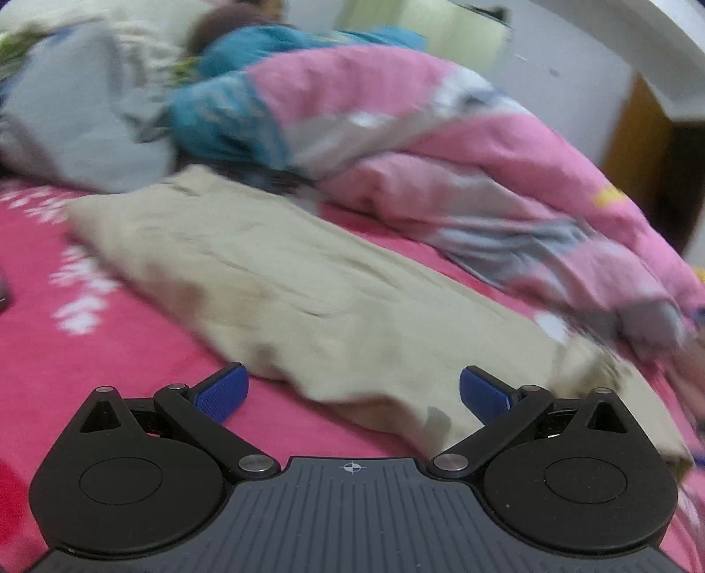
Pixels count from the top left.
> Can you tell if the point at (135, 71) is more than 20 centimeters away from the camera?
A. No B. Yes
B
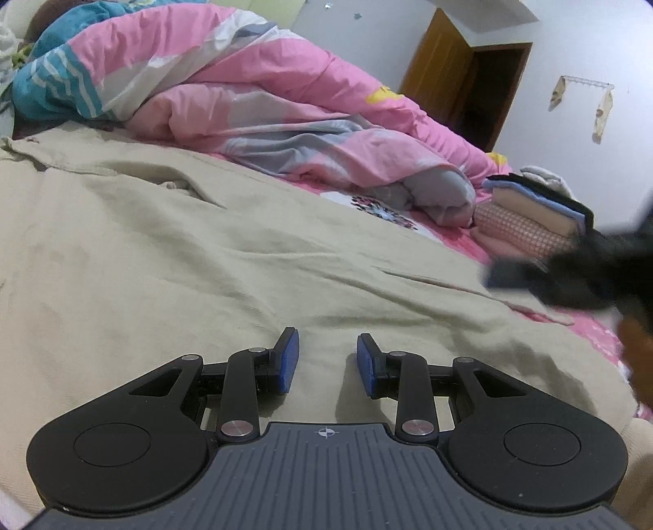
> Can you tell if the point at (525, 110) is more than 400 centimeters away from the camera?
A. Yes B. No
B
